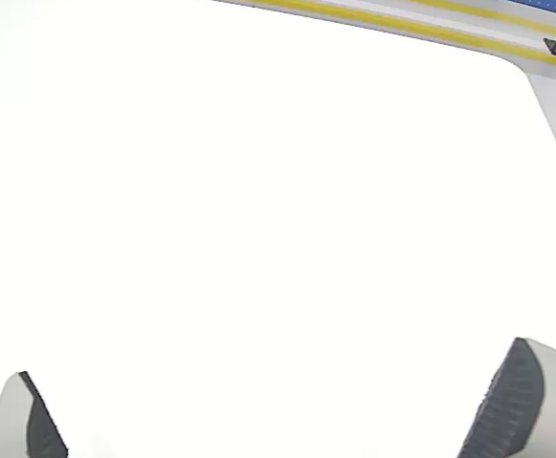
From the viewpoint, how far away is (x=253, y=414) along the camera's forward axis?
19.6 centimetres

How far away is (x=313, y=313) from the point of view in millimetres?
240

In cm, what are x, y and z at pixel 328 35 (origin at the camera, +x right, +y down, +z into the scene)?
(4.3, -17.2, 45.8)

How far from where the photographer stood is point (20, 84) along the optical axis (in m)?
0.35

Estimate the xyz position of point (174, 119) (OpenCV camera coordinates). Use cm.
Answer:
(-7.4, -7.3, 34.2)

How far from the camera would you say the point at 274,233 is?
10.87 inches

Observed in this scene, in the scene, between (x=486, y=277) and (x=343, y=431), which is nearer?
(x=343, y=431)

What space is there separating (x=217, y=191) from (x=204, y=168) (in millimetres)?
23

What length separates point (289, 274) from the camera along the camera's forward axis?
25.6 cm

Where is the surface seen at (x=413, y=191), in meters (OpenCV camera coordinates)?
(0.088, -0.023, 0.320)

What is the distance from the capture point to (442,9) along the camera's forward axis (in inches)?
80.65

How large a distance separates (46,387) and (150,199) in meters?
0.13

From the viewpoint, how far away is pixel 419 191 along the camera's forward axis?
32.0 centimetres

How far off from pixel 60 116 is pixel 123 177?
7.5 cm

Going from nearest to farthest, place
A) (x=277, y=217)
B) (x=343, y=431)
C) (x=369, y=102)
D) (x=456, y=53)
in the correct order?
(x=343, y=431), (x=277, y=217), (x=369, y=102), (x=456, y=53)

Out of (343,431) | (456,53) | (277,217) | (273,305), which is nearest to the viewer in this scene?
(343,431)

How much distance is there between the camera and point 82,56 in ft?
1.25

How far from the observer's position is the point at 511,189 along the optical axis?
13.24 inches

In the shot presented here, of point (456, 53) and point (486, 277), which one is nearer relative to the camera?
point (486, 277)

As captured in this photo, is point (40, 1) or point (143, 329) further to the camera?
point (40, 1)

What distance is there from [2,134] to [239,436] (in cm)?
24.7

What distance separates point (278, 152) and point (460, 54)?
252mm

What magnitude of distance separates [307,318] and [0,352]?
14.4cm
